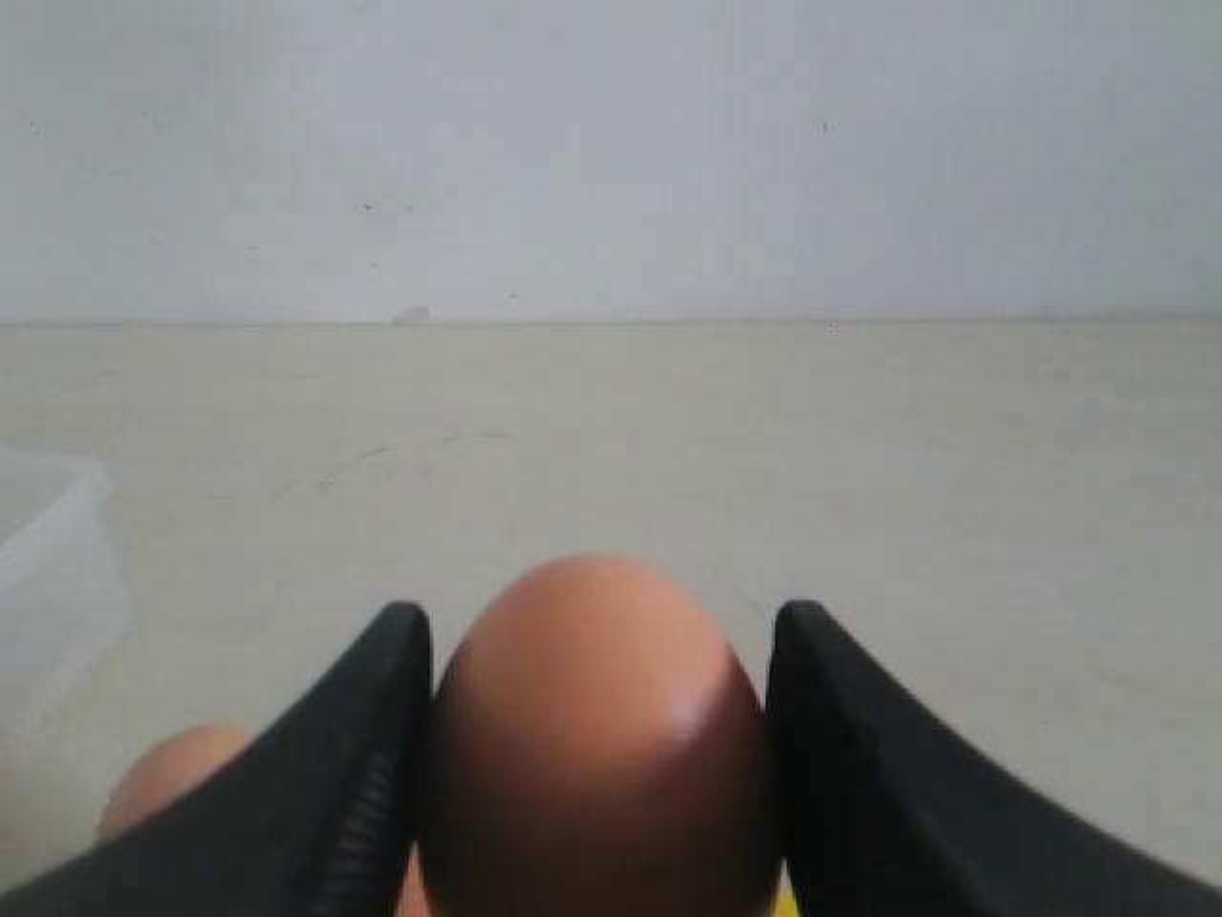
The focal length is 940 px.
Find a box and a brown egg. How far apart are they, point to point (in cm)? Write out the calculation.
Box: pixel (65, 606), depth ≈ 28.1 cm
Brown egg: pixel (596, 782), depth ≈ 9.2 cm
Difference across the image ≈ 16.0 cm
Depth difference = 28.1 - 9.2 = 18.9 cm
Straight-line distance = √(difference across the image² + depth difference²) = √(16.0² + 18.9²) = 24.8 cm
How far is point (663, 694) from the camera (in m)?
0.097
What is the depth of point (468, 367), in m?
0.458
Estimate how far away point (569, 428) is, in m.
0.405
